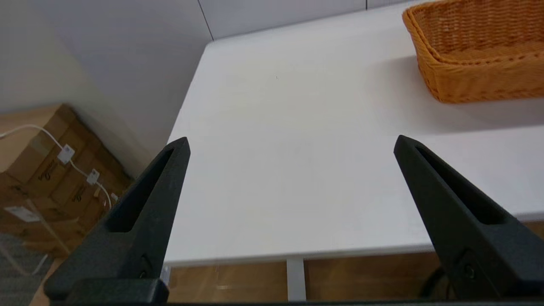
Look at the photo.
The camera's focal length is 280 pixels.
Seen from the camera, pixel [520, 79] lies at a depth of 34.6 cm.
Pixel [164, 132] lies at roughly 96.8 cm from the camera.
Out of pixel [420, 38] and pixel [320, 15], closest to the camera is pixel [420, 38].
